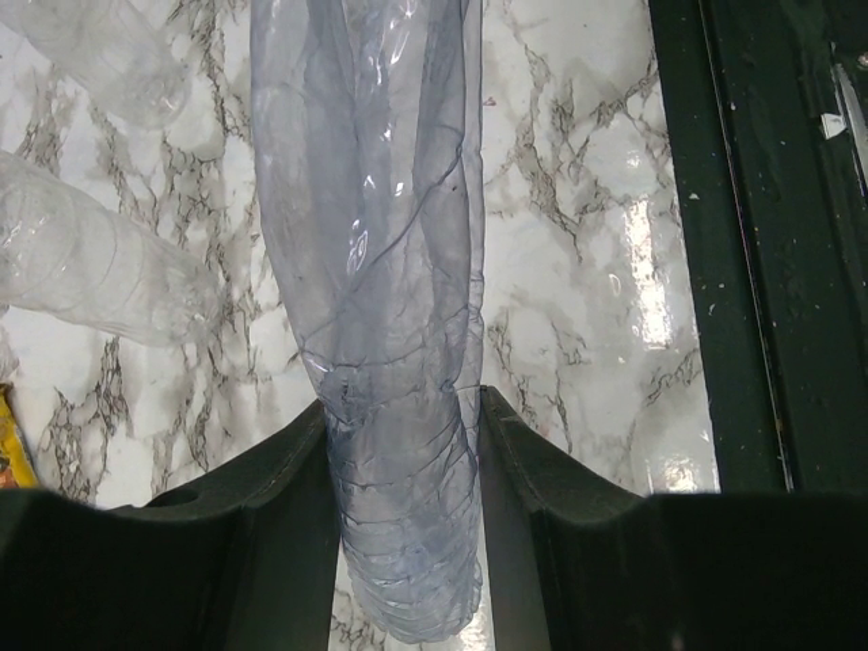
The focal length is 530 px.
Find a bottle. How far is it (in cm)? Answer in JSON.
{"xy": [76, 263], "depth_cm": 24.4}
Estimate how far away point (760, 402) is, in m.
0.287
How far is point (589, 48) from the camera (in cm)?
34.9
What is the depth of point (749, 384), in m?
0.290
